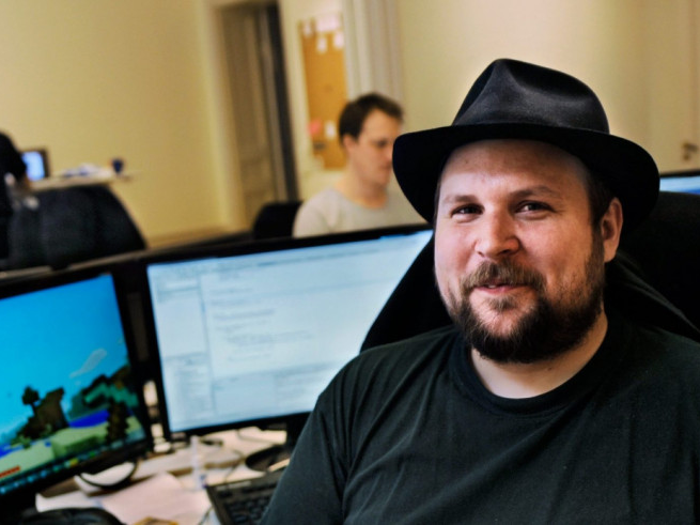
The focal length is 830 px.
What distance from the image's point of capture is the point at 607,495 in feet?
3.33

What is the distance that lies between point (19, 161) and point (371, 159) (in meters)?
3.28

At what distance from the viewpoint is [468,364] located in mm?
1226

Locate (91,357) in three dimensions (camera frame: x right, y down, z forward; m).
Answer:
(-0.47, 0.17, 1.50)

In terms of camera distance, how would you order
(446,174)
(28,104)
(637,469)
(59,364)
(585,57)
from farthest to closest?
(28,104), (585,57), (59,364), (446,174), (637,469)

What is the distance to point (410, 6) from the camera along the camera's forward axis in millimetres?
3431

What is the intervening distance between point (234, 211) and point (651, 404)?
23.7 ft

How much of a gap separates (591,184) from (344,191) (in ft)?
6.71

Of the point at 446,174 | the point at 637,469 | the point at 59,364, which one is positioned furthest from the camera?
the point at 59,364

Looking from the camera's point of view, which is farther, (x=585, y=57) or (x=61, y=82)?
(x=61, y=82)

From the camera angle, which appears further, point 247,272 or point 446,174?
point 247,272

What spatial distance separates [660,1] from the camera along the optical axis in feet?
12.1

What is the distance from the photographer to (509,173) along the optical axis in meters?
1.12

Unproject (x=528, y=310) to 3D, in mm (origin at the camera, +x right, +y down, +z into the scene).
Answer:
(235, 63, 1102)

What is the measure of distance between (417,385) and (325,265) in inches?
17.1

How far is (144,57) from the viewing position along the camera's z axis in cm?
777

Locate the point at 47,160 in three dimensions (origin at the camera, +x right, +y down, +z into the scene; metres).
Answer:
(-2.42, -0.81, 6.64)

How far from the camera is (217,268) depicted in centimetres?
158

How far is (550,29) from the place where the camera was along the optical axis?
119 inches

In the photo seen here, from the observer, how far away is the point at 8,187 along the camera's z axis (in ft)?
18.0

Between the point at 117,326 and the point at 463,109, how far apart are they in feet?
2.50

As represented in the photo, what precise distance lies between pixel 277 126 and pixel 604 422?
7259 millimetres

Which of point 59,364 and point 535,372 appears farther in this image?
point 59,364
